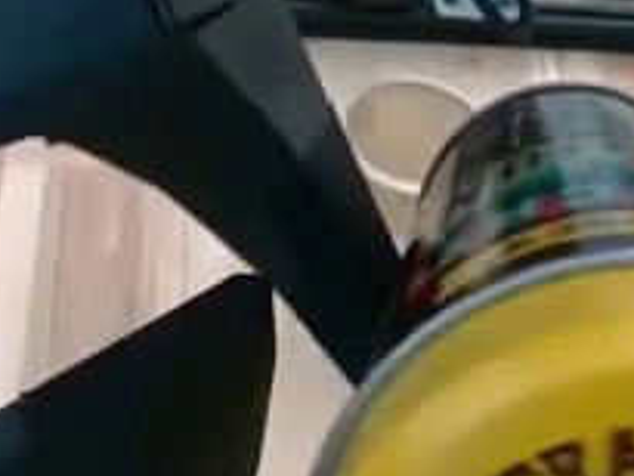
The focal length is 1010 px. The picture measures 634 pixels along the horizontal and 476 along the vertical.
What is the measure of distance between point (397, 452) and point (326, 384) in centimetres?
35.7

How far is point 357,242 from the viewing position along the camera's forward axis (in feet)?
0.408

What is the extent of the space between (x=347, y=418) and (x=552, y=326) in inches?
0.73

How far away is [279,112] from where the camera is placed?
11.9 cm

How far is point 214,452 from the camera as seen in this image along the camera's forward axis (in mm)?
92

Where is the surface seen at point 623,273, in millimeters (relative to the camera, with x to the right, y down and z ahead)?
(20, 2, 63)

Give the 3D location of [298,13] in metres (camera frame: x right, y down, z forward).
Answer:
(-0.009, -0.121, 0.543)

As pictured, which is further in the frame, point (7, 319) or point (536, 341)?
point (7, 319)

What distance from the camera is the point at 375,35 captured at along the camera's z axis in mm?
553

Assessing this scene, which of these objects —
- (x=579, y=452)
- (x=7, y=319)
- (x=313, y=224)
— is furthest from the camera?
(x=7, y=319)

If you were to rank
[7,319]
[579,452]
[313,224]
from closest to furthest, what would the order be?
[579,452] < [313,224] < [7,319]

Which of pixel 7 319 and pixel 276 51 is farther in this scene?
pixel 7 319

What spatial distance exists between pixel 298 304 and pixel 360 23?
441mm

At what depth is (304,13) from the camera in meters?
0.544

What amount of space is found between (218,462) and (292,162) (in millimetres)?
39

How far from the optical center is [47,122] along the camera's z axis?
108mm

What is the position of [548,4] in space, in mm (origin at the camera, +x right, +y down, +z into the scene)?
(137, -138, 571)

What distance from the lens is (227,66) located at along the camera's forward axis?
4.26 inches

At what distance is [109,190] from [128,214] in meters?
0.017

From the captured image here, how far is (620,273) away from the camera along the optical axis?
0.063 metres

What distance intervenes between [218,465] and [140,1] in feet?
0.155

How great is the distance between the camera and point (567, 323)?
59 millimetres
